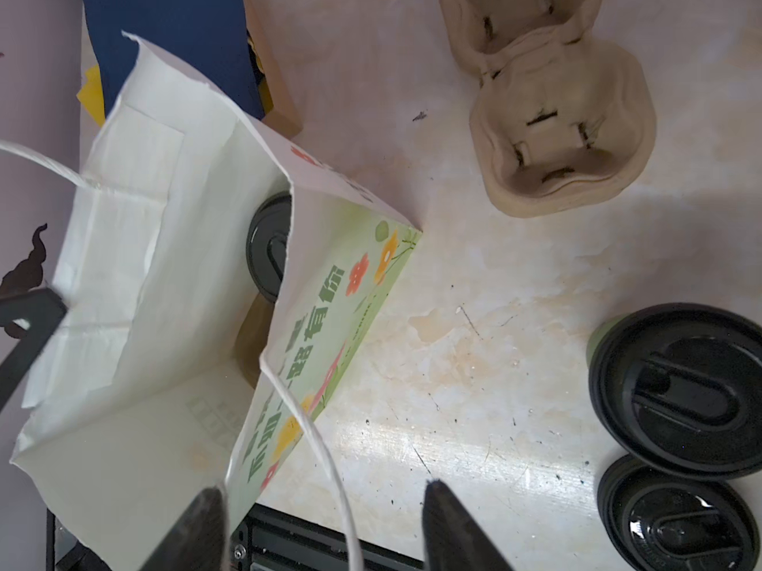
If you cut the photo vertically between the pulp two-cup carrier and the loose black lid, would the loose black lid be on the right-hand piece? -> Yes.
Suppose the robot picks up the pulp two-cup carrier, then the loose black lid. Which way does its hand move between the picks, left or right? -> Right.
Sorting by position in the frame with the highest in the image listed first, which of the pulp two-cup carrier or the loose black lid comes first? -> The pulp two-cup carrier.
